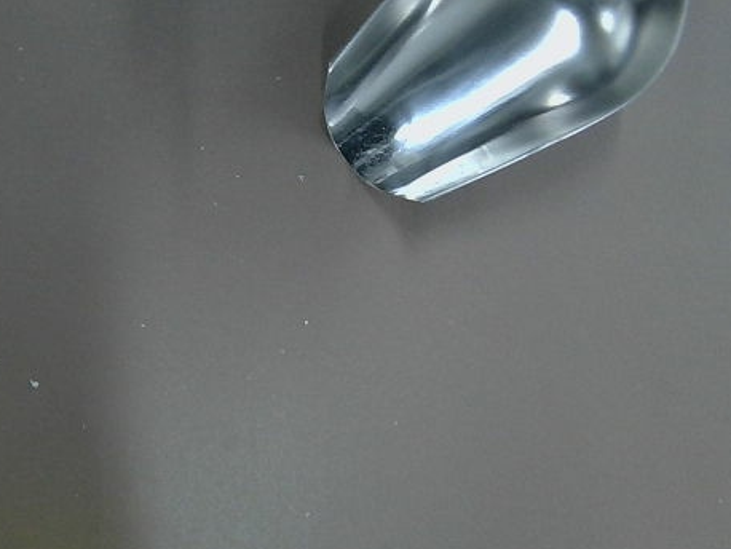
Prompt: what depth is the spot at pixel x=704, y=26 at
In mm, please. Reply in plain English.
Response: The camera depth at the spot at pixel x=704, y=26 is 346 mm.

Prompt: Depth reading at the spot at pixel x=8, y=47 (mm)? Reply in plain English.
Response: The estimated depth of the spot at pixel x=8, y=47 from the camera is 294 mm.

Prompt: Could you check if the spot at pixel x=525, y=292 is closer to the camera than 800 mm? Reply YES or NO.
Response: YES

